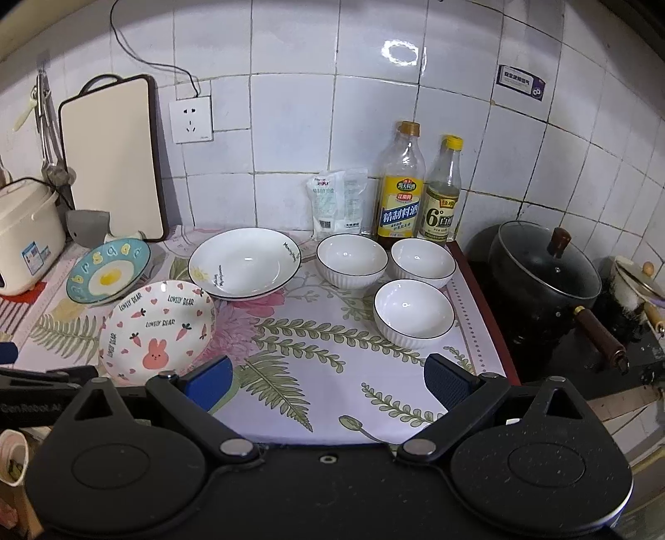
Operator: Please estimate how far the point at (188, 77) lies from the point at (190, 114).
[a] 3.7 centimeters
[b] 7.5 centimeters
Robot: [b]
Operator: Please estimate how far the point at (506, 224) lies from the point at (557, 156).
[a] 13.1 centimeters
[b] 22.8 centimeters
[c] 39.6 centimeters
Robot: [b]
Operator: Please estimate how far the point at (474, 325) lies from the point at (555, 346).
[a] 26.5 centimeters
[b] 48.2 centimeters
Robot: [a]
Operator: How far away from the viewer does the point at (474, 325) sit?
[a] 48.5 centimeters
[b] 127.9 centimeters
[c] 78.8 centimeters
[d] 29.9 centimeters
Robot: [a]
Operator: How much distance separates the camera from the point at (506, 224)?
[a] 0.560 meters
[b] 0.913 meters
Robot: [a]
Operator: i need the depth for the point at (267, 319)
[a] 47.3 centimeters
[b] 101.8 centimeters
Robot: [a]
